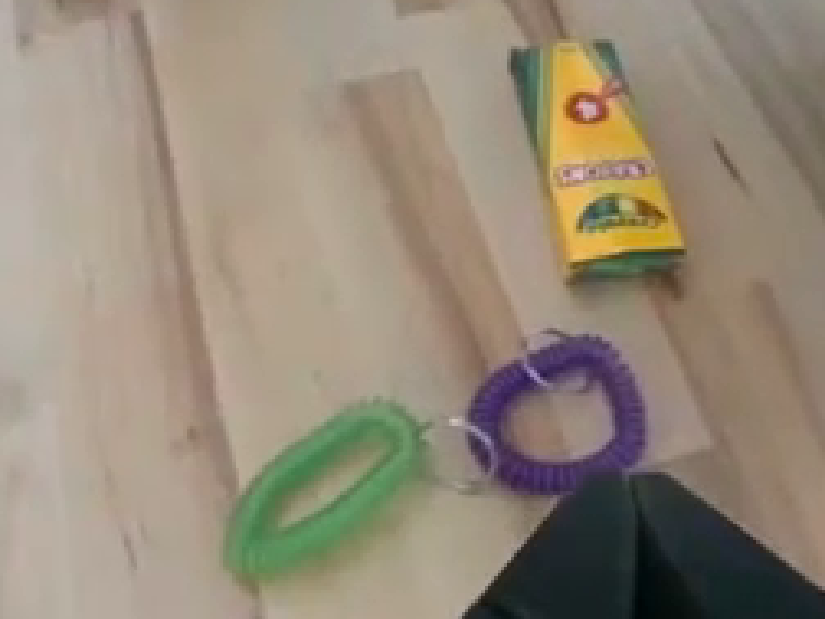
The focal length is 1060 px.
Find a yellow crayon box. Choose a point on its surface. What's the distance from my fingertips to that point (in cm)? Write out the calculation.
Where the fingertips would meet: pixel (644, 510), depth ≈ 10.9 cm
Yellow crayon box: pixel (620, 227), depth ≈ 33.4 cm
Ahead = object depth - fingertip depth = 33.4 - 10.9 = 22.5 cm
Right of the fingertips ≈ 1.4 cm
Down from the fingertips ≈ -5.1 cm
Distance = sqrt(ahead^2 + right^2 + down^2) = sqrt(22.5^2 + 1.4^2 + (-5.1)^2) = 23.1 cm
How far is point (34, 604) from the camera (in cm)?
27.8
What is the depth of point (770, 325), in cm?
33.4
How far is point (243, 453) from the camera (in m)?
0.304
